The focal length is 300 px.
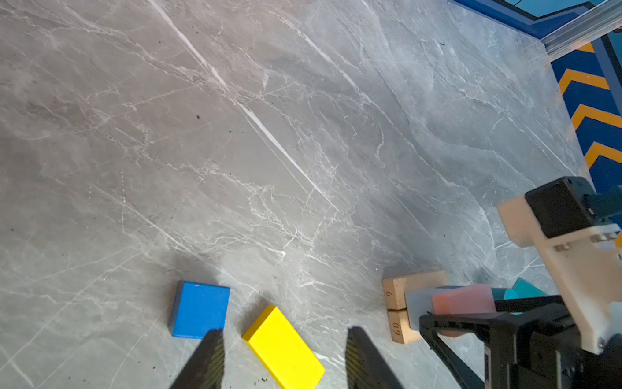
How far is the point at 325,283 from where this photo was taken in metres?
0.27

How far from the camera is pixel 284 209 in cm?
26.0

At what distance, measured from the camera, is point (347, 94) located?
0.33 m

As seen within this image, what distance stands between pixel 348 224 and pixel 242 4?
9.03 inches

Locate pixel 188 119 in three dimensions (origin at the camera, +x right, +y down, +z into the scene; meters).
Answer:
(-0.101, -0.058, 0.231)

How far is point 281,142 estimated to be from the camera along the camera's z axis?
27.2 cm

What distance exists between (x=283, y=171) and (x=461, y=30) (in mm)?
429

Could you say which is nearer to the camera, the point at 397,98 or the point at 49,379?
the point at 49,379

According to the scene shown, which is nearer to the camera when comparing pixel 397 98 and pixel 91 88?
pixel 91 88

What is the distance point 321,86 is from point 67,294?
269 millimetres

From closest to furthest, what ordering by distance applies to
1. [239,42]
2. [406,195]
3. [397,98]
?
1. [239,42]
2. [406,195]
3. [397,98]

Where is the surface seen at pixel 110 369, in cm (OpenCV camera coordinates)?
(-12.3, 9.9, 17.7)

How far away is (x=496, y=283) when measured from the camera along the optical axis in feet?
1.28

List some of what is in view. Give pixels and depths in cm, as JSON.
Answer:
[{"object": "blue cube", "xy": [201, 309], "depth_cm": 18.3}, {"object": "yellow bar", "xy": [284, 353], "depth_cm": 21.9}]

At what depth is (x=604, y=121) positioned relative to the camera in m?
0.67

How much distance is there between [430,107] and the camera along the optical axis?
40.4cm

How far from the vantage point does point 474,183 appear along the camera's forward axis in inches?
16.29

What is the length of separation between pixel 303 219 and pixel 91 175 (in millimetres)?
165
